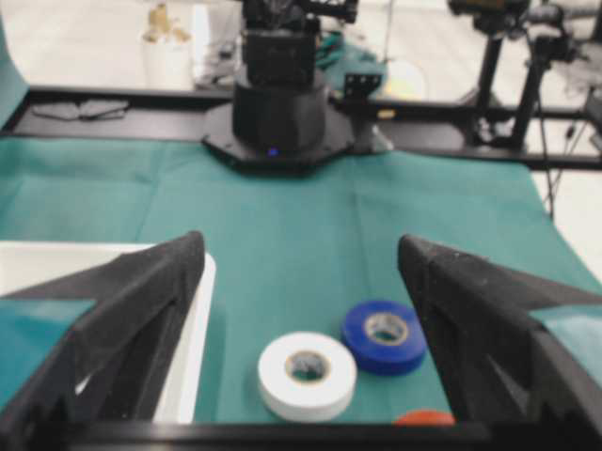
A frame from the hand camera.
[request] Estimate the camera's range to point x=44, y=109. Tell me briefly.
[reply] 0.886 metres.
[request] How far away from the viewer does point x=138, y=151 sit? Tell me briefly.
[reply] Roughly 0.793 metres from the viewpoint.
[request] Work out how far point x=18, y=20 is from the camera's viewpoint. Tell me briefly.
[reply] The depth is 3.191 metres.
